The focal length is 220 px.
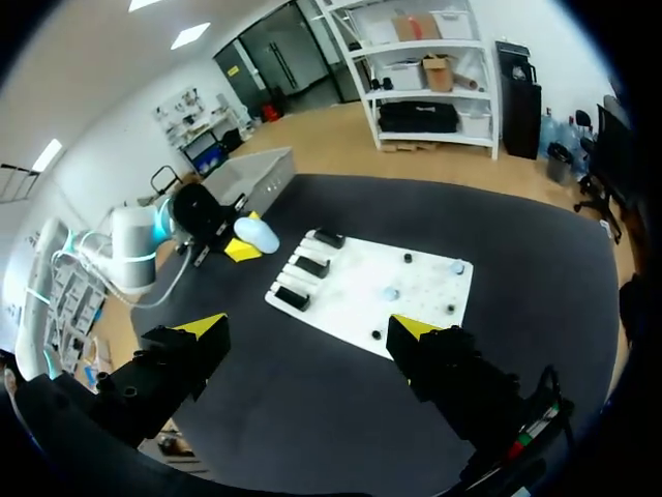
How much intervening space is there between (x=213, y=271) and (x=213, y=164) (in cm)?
341.5

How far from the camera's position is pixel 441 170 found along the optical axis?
1.452m

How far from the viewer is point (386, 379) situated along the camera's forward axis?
0.712ft

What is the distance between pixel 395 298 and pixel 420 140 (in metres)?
1.965

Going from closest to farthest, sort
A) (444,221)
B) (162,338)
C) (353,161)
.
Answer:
(162,338) → (444,221) → (353,161)

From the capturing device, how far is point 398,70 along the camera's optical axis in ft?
3.989

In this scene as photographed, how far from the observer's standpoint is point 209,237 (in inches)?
11.46

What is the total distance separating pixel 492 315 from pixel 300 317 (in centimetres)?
27.7

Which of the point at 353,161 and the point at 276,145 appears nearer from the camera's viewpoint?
the point at 353,161

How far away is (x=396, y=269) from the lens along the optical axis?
0.994 ft

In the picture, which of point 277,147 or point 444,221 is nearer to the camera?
point 444,221

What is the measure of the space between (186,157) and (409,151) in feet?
10.582

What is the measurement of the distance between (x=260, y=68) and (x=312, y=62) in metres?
1.086

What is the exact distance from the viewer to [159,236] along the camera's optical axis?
1.147ft

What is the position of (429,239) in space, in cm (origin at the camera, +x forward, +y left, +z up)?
(31.6, -18.0, 0.4)

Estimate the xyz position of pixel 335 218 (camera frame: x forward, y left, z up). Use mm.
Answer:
(428, -37, 45)

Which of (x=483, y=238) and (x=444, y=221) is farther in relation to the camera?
(x=444, y=221)

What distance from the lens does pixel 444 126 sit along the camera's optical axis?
1469 millimetres

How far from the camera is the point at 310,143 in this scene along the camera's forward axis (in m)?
2.579

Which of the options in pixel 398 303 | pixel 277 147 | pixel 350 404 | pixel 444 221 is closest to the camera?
pixel 350 404

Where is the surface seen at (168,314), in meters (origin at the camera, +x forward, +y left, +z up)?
(0.442, 0.377, -0.184)

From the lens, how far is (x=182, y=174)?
3260 mm

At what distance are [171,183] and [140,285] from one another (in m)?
3.217
